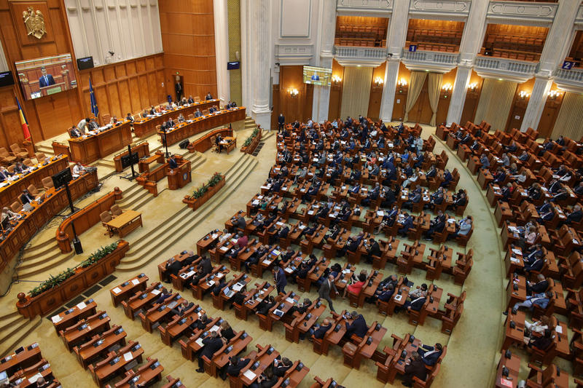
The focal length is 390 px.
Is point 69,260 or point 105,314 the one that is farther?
point 69,260

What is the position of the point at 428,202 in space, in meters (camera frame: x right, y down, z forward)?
(5.28, 0.34, 15.03)

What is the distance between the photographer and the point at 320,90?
25.4m

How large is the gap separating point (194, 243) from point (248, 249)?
97.4 inches

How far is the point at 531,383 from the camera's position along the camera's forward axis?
7844 mm

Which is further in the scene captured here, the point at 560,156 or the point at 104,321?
the point at 560,156

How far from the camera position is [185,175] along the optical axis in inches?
639

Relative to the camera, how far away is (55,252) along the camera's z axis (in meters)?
11.9

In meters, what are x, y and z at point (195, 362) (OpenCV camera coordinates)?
(-2.29, 4.04, 9.29)

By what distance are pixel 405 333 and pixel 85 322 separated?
8.03 meters

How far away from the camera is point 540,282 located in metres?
10.4

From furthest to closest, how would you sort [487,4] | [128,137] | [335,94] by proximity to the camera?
[335,94] > [487,4] > [128,137]

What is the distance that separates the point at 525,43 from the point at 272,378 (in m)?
23.6

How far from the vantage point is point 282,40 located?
23.5 meters

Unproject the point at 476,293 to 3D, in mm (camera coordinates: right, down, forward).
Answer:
(5297, 2830, 11109)

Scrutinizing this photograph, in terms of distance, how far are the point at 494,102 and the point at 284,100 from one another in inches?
508

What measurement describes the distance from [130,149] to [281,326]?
31.0ft

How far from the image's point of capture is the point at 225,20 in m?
21.8

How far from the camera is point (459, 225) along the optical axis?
13344mm

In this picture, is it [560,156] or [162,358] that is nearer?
[162,358]

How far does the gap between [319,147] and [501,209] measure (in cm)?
873

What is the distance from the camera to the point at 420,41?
24.8 m

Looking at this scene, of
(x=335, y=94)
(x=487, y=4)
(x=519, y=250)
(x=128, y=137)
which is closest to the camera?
(x=519, y=250)
